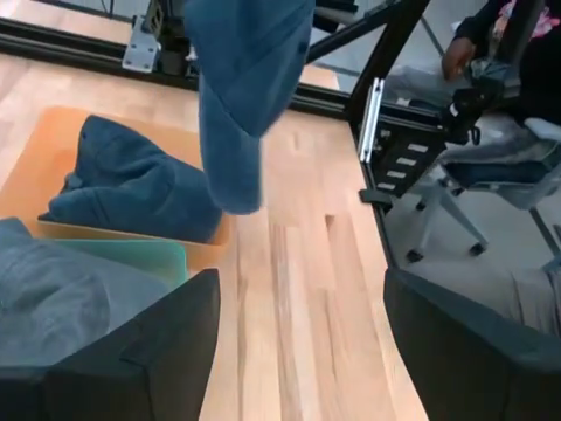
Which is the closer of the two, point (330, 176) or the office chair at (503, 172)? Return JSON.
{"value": "point (330, 176)"}
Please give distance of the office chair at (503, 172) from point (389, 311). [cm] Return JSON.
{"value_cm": 101.4}
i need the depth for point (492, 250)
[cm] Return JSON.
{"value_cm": 188.0}
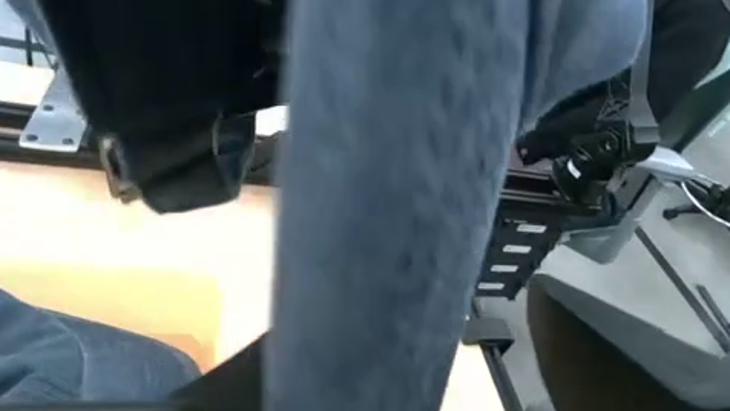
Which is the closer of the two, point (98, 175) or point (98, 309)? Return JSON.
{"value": "point (98, 309)"}
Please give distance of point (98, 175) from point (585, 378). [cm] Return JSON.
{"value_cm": 55.0}
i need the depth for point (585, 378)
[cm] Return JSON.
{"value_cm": 7.8}
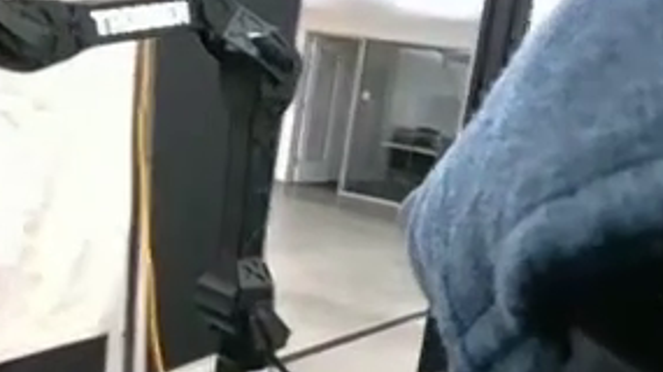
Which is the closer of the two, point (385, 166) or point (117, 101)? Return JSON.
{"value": "point (117, 101)"}
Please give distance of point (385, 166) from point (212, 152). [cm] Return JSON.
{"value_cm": 291.2}
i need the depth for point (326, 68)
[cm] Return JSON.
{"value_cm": 555.8}
